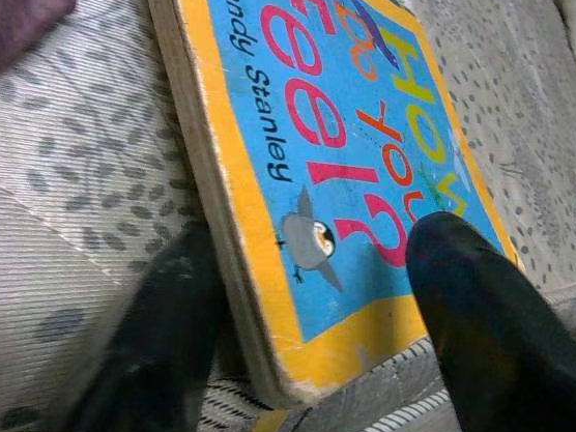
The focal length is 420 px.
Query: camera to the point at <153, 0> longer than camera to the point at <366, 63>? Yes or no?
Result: No.
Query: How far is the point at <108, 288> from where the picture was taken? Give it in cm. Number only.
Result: 8.9
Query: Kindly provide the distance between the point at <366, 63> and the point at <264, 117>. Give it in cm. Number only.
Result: 7.6
